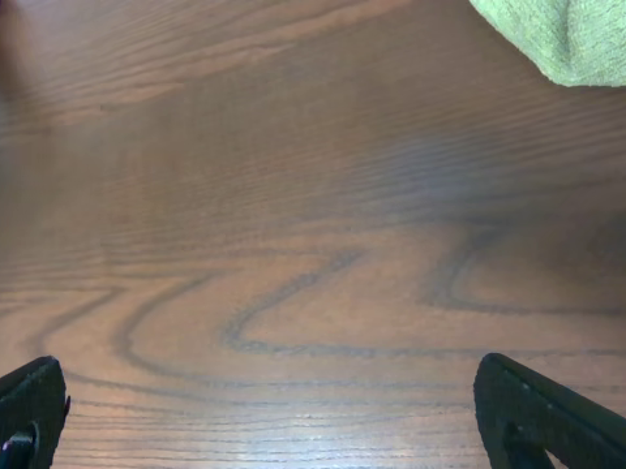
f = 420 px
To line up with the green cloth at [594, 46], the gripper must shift right.
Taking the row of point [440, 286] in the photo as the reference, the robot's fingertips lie below it.
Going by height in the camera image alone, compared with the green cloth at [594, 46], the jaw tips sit lower.
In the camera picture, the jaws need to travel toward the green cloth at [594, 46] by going up.
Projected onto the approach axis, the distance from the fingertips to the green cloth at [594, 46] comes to 17.9 cm.
